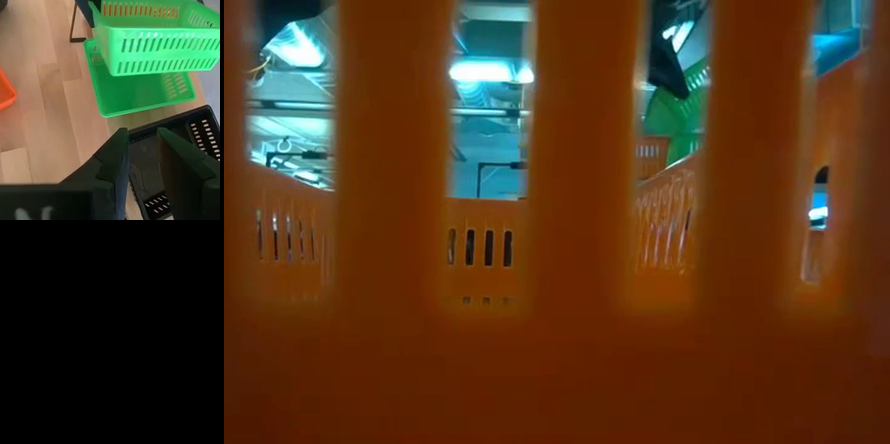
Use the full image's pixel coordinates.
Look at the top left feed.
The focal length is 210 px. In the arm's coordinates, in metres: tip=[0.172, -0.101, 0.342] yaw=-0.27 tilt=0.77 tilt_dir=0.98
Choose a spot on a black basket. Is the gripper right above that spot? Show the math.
Black basket: pixel (145, 163)
Spot straight below the gripper: (77, 170)
Gap right in the picture: about 0.088 m
Gap up in the picture: about 0.005 m
Picture right, in the arm's axes = (cos(yaw), sin(yaw)) = (cos(-0.27), sin(-0.27)) = (0.964, -0.267)
Picture up, in the arm's axes = (-sin(yaw), cos(yaw)) = (0.267, 0.964)
Move = gap right * picture right + gap up * picture up = 0.088 * (0.964, -0.267) + 0.005 * (0.267, 0.964) = (0.086, -0.019) m
New position = tip + move = (0.172, -0.101) + (0.086, -0.019) = (0.258, -0.120) m
Distance to move = sqrt(0.086^2 + (-0.019)^2) = 0.088 m
Lined up (within 0.02 m)? 0.088 >= 0.02, so no
